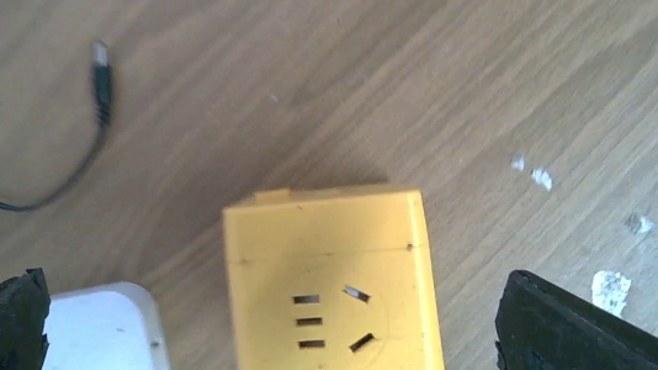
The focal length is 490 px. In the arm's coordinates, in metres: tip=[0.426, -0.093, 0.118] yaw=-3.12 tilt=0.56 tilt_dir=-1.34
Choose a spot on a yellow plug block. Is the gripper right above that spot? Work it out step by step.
Yellow plug block: at (333, 295)
Spot straight below the gripper: (290, 264)
Error right in the image ≈ 0.012 m
Error up in the image ≈ -0.009 m
Image right, in the arm's axes = (cos(yaw), sin(yaw)) = (cos(-3.12), sin(-3.12)) = (-1.000, -0.022)
Image up, in the arm's axes = (-sin(yaw), cos(yaw)) = (0.022, -1.000)
Move = error right × image right + error up × image up = 0.012 × (-1.000, -0.022) + (-0.009) × (0.022, -1.000) = (-0.012, 0.009) m
Goal = tip + move = (0.426, -0.093) + (-0.012, 0.009) = (0.414, -0.084) m
Distance to move = √((-0.012)² + 0.009²) = 0.015 m
Lined up (within 0.02 m)? 0.015 < 0.02, so yes
